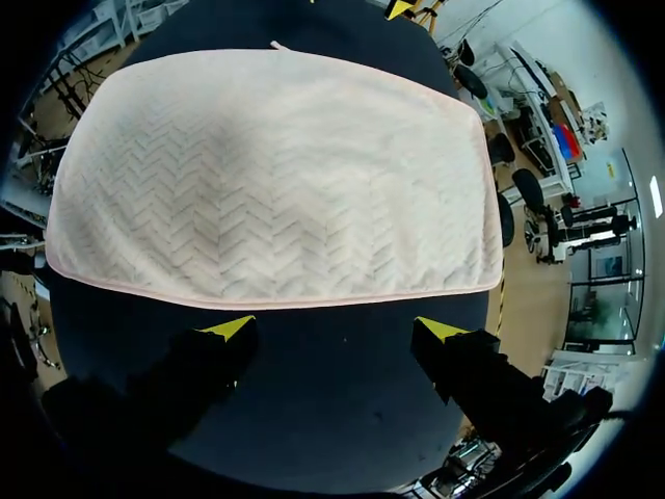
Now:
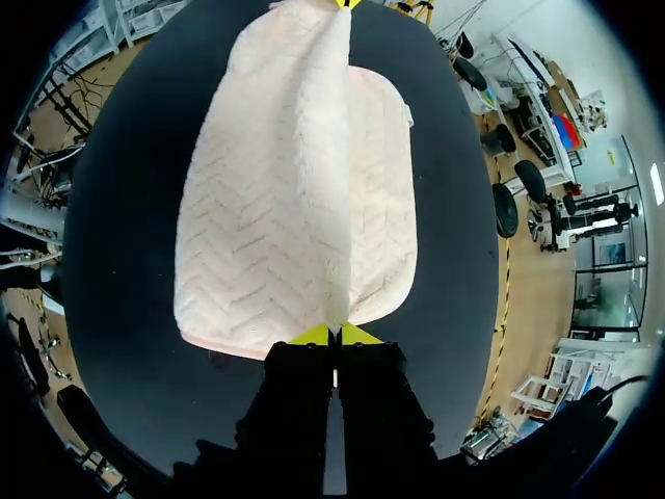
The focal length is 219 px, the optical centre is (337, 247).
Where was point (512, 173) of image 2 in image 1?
[510, 182]
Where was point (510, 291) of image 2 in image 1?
[504, 302]
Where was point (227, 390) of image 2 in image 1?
hidden
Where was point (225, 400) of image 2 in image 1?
hidden
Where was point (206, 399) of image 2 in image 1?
hidden
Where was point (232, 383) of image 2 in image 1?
hidden
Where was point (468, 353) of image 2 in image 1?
hidden
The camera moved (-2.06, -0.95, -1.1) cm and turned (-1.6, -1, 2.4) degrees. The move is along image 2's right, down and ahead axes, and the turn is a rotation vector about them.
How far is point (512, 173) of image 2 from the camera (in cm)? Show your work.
In image 1: (510, 182)
Lens distortion: too large to triangulate
Depth ~ 133.6 cm
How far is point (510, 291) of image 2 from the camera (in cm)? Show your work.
In image 1: (504, 302)
Lens distortion: too large to triangulate
Depth ~ 129.8 cm
